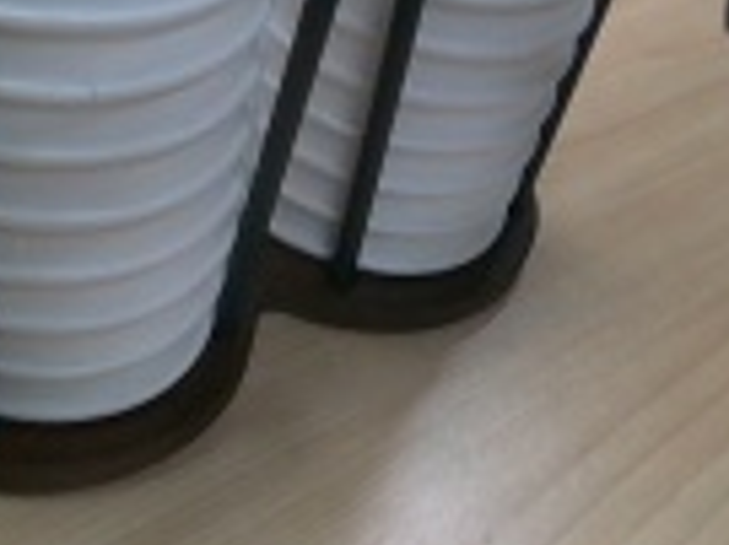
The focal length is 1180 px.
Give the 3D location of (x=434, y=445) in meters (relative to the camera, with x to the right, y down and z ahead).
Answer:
(0.017, 0.042, 0.296)

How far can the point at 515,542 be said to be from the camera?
0.923ft

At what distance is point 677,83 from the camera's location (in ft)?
1.448

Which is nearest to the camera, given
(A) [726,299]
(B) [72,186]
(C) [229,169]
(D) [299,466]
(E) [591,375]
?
(B) [72,186]

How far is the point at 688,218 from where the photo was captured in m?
0.383

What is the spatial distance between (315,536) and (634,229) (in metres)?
0.159

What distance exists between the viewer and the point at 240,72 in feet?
0.733

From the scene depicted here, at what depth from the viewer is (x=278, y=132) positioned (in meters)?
0.246

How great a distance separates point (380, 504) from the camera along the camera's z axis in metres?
0.279

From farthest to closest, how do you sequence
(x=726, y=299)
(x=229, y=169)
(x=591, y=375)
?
(x=726, y=299)
(x=591, y=375)
(x=229, y=169)

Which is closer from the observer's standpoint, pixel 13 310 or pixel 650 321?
pixel 13 310

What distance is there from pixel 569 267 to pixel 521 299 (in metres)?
0.024

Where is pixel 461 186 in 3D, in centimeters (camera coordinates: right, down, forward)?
(2.4, -2.2, 29.8)

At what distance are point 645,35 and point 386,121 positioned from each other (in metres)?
0.227

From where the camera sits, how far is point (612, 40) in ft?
1.492

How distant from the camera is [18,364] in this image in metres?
0.243

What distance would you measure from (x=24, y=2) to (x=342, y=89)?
10.6 cm

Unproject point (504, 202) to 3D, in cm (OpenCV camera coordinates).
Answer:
(3.7, -2.0, 31.9)

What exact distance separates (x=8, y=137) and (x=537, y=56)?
130mm

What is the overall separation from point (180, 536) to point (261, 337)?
6.3cm

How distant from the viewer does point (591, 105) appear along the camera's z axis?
0.419m

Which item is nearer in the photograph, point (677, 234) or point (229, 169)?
point (229, 169)

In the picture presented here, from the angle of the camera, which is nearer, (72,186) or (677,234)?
(72,186)
